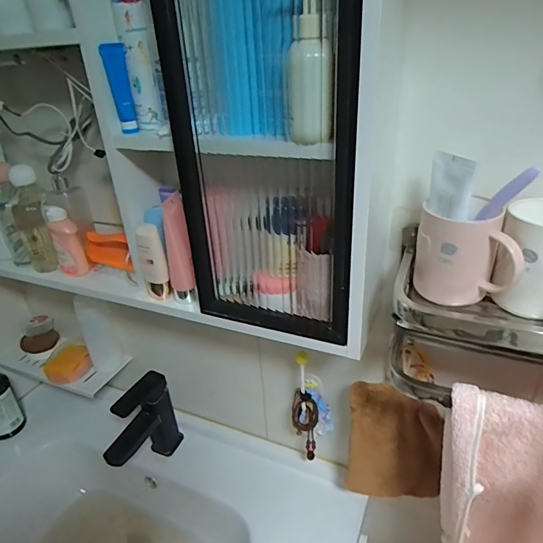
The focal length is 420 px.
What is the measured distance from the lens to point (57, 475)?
2.578ft

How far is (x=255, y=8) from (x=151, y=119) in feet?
0.684

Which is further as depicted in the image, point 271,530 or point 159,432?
point 159,432

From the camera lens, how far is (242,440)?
2.635ft

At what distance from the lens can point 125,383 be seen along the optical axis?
875mm

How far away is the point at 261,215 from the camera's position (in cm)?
59.4

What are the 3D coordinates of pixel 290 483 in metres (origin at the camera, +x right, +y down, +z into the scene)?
(0.033, 0.377, 0.739)

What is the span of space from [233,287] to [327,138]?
337 millimetres

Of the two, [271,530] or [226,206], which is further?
[271,530]

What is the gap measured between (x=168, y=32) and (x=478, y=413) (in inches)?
18.75

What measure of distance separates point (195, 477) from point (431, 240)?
25.10 inches

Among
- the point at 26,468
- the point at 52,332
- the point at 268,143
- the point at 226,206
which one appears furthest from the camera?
the point at 52,332

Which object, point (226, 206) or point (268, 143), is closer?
point (268, 143)

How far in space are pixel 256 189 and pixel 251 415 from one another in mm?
558

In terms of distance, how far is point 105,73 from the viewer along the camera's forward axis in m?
0.491

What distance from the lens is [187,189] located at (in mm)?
485

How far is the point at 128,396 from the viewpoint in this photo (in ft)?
2.412

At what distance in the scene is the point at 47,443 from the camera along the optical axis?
2.687 feet

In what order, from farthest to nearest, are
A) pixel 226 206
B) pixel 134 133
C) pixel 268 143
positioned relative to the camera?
pixel 226 206 > pixel 134 133 > pixel 268 143

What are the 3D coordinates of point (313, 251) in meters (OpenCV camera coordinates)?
(0.047, -0.021, 0.457)

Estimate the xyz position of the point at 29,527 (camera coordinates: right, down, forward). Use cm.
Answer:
(-42.7, 45.0, 73.2)

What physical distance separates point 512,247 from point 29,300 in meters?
0.929

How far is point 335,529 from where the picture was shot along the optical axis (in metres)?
0.675
